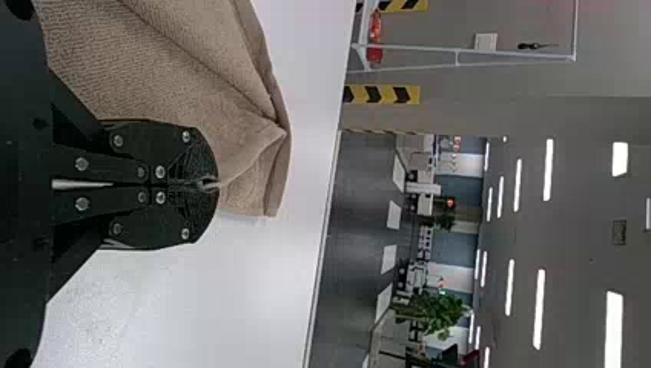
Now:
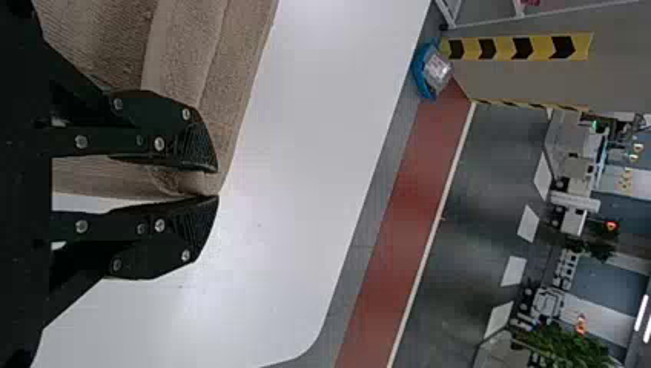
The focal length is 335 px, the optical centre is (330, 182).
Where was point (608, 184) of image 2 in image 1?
[444, 168]
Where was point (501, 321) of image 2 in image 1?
[385, 302]
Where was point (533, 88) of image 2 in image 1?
[384, 121]
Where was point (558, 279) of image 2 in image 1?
[421, 252]
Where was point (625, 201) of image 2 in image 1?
[457, 179]
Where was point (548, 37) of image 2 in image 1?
[390, 87]
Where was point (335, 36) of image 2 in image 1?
[283, 244]
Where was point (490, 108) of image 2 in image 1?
[352, 133]
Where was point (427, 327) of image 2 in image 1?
[329, 334]
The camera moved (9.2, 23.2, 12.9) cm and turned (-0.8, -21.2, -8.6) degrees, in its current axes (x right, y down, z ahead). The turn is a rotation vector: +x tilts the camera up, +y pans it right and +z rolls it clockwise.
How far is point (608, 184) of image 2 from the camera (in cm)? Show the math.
In image 1: (444, 168)
Lens distortion: small
Corrected for the turn = (444, 168) rotated by (0.8, 21.2, 8.6) degrees = (612, 192)
Shift in y = 192 - 184 = 8 px, too small to triangulate
Estimated depth ≈ 1099.4 cm
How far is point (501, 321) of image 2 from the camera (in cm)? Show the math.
In image 1: (385, 302)
Lens distortion: small
Corrected for the turn = (385, 302) rotated by (0.8, 21.2, 8.6) degrees = (504, 330)
Shift in y = 330 - 321 = 9 px, too small to triangulate
Estimated depth ≈ 648.5 cm
